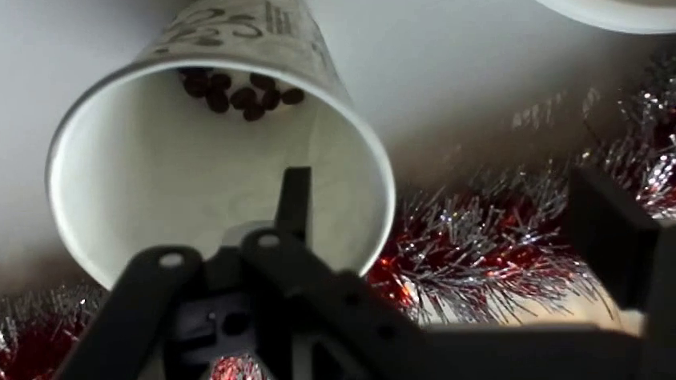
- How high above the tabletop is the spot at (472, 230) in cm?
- Approximately 3.5 centimetres
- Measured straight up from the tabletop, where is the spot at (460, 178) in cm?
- Approximately 0.0 centimetres
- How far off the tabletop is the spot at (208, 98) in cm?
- Approximately 1.9 centimetres
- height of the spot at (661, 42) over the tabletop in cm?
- Approximately 0.0 centimetres
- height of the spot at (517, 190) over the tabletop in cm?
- Approximately 1.7 centimetres
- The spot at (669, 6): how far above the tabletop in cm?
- Approximately 2.0 centimetres
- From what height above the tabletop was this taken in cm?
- Approximately 23.8 centimetres
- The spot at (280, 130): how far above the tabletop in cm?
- Approximately 3.0 centimetres
